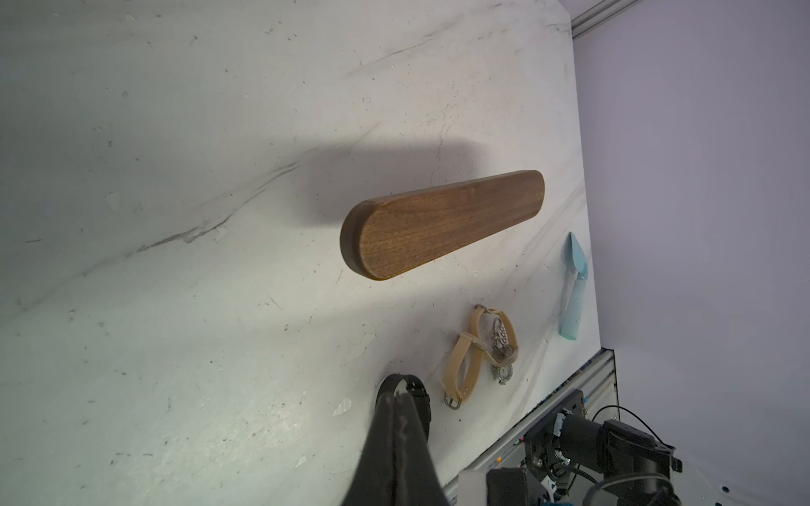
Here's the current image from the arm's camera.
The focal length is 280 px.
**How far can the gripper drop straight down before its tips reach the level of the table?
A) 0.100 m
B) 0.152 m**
B

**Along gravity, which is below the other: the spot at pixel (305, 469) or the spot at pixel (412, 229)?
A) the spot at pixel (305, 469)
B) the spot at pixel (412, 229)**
A

